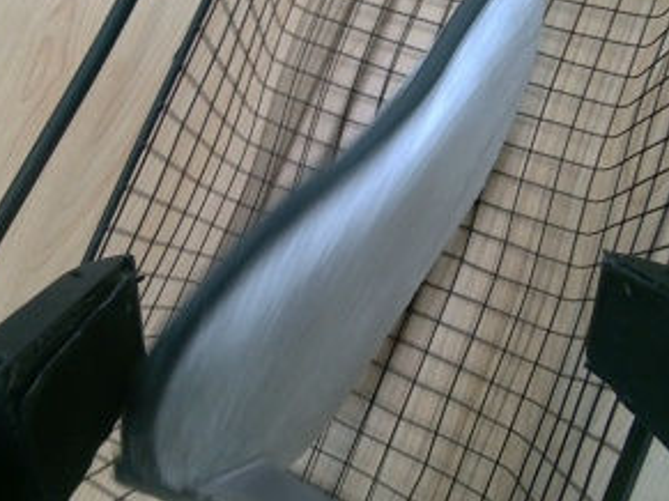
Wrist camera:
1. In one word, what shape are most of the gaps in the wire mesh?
Rectangular
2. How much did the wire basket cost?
The photo can't tell me that.
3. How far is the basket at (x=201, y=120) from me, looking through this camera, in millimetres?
Looks like 224 millimetres.
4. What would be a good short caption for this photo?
A long grey item with a dark edge lies in a black wire basket.
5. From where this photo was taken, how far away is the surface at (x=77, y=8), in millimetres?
245 millimetres or so.
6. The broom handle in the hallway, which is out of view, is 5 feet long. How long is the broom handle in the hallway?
5 feet
